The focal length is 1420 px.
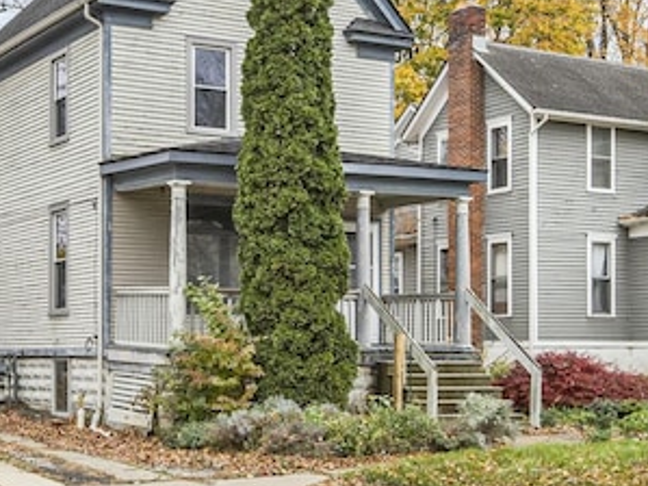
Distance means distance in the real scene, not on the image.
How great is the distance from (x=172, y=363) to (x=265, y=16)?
5.16 meters

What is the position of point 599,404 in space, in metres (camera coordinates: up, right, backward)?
(-2.52, 4.30, -22.50)

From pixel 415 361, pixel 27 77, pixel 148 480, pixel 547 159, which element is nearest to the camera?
pixel 148 480

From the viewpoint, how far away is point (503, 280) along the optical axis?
33563mm

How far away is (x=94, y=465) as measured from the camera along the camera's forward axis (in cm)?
1723

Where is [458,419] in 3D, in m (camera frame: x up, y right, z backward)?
(-2.34, 1.78, -19.03)

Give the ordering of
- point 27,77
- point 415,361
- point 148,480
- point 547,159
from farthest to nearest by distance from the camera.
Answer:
point 547,159
point 27,77
point 415,361
point 148,480

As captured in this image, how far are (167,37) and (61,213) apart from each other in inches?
145

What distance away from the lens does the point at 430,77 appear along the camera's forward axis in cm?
4321

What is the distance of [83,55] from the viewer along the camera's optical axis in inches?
942

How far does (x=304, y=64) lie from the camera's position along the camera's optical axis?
66.8 ft

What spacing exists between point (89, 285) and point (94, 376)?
4.98 ft

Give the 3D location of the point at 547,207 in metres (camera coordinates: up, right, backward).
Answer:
(0.82, 5.09, -32.58)

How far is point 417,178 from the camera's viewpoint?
23.0m

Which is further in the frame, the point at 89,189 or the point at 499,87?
the point at 499,87

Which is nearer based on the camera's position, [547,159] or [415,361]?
[415,361]

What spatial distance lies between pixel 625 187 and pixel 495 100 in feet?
12.2

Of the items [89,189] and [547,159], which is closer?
[89,189]

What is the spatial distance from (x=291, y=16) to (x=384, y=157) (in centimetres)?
465

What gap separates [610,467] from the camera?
15.3 metres

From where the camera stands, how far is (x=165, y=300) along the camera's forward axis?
2180 centimetres

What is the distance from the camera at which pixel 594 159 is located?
110 ft

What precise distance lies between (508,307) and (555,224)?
7.41ft
